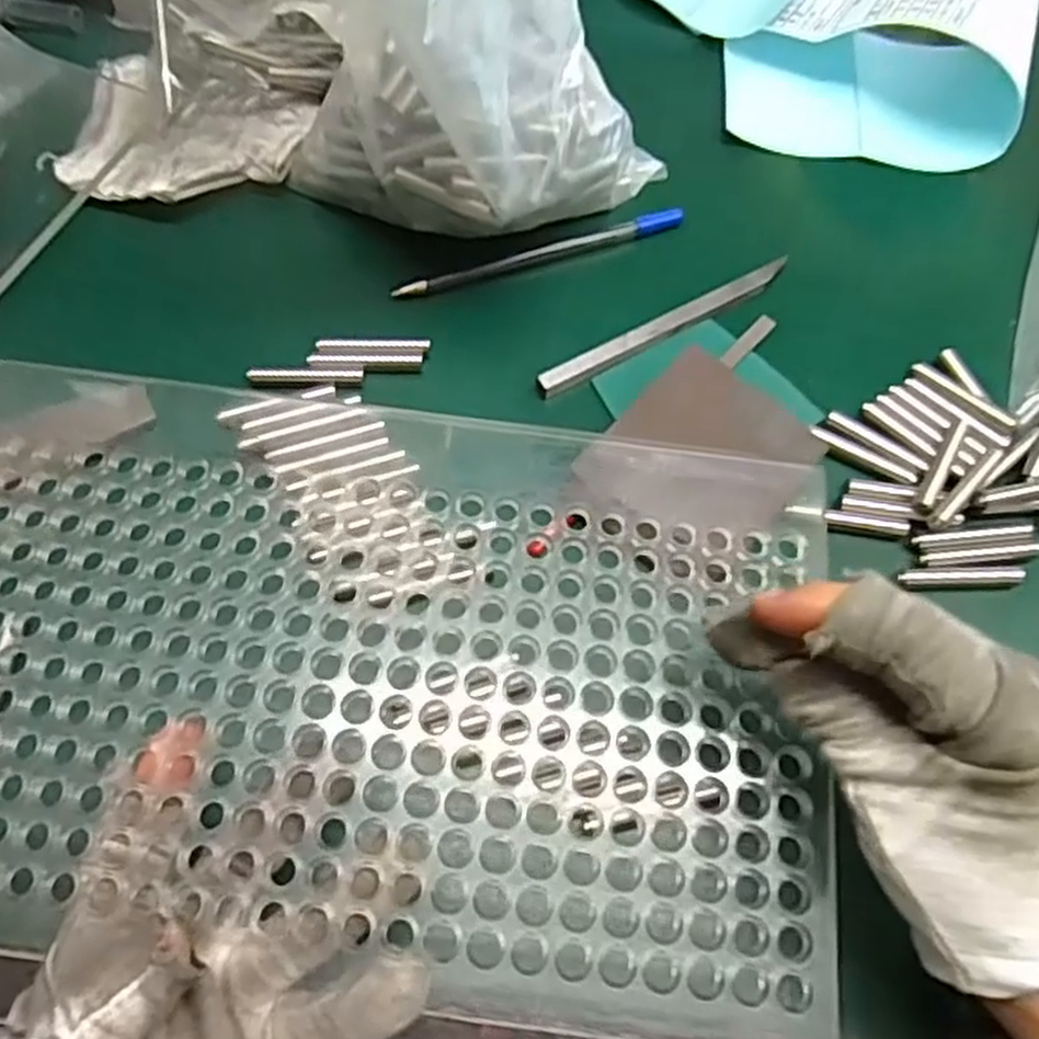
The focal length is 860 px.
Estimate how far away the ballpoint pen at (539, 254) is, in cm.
40.0
